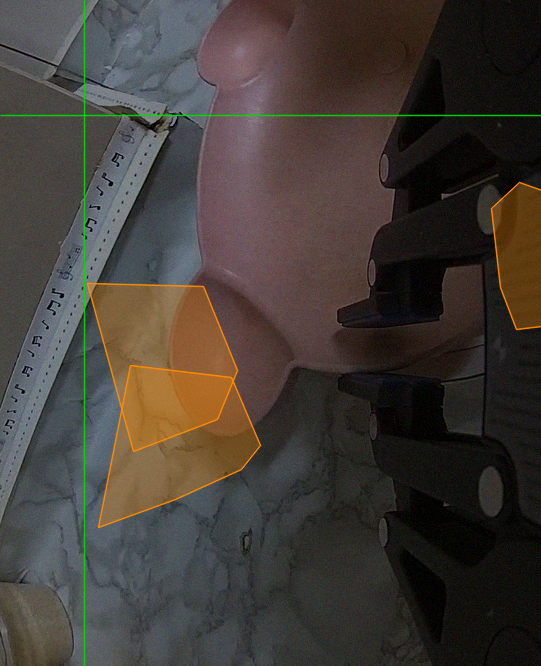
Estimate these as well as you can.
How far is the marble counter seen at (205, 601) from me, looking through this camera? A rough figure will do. Around 25 centimetres
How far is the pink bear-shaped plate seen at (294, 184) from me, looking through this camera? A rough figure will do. Around 21 centimetres
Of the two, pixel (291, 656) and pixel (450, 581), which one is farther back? Pixel (291, 656)
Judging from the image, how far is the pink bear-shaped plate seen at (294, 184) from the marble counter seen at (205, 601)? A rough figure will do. Around 23 centimetres
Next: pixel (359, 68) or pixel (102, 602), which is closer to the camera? Pixel (359, 68)
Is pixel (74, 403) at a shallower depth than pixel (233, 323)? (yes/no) No
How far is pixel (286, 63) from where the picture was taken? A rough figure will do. Around 21 centimetres
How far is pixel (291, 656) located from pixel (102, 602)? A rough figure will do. Around 17 centimetres
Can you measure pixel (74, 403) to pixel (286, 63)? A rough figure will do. Around 25 centimetres
